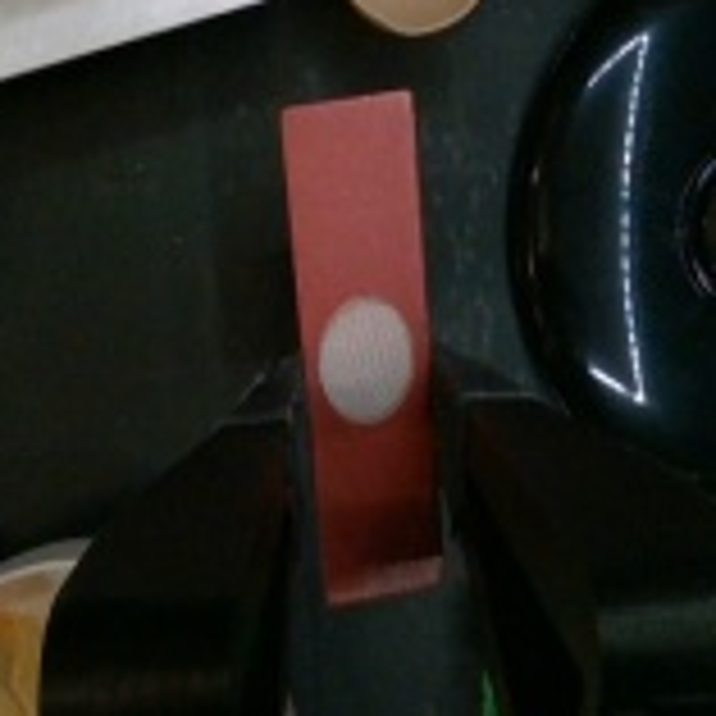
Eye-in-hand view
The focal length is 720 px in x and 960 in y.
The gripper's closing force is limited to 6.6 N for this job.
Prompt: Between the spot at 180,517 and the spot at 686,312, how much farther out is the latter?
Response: 104 mm

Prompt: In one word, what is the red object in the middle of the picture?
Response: Block

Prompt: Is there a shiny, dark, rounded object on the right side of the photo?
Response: Yes, there is.

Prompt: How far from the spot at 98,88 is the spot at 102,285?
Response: 40 mm

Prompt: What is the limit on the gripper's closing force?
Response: The closing force is limited to 6.6 N.

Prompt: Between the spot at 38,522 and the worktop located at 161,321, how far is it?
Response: 55 mm

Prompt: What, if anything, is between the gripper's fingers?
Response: A long red piece with a pale oval on it is between the gripper's fingers.

